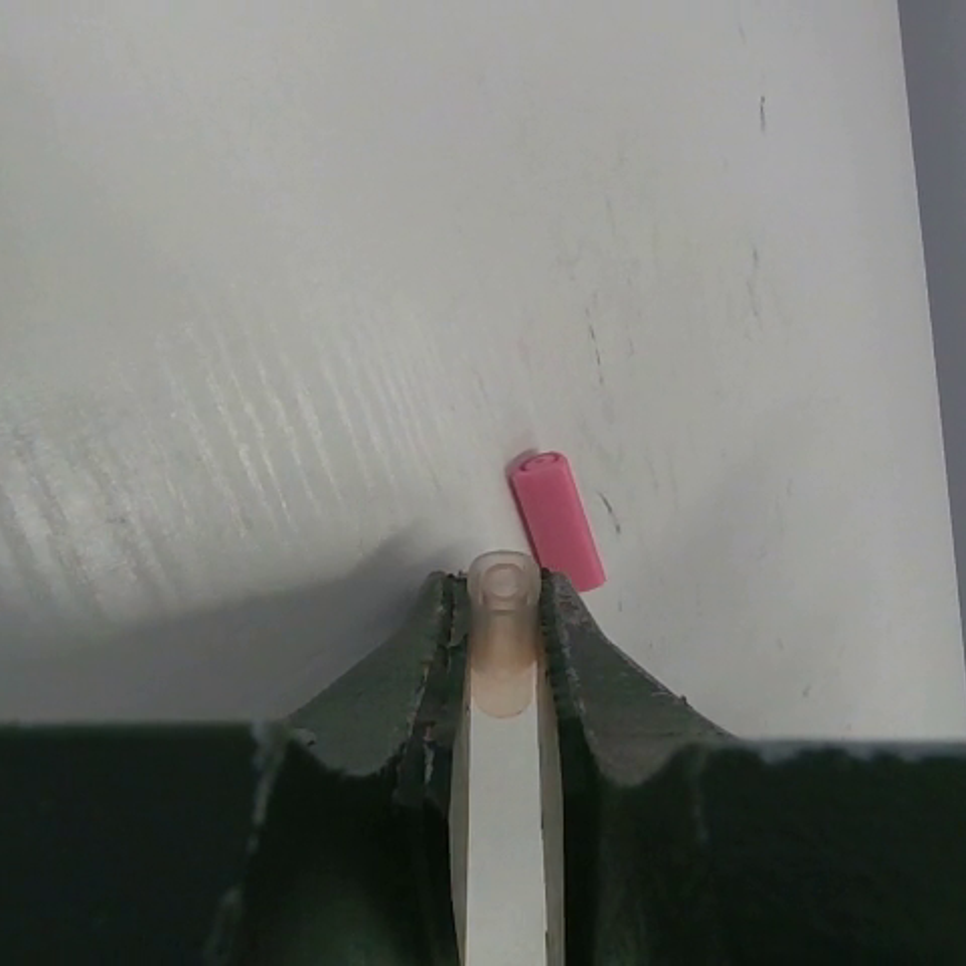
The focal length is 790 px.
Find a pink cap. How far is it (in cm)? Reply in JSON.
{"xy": [544, 488], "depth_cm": 16.3}
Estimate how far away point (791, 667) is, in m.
0.267
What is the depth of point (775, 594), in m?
0.256
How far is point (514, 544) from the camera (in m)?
0.163
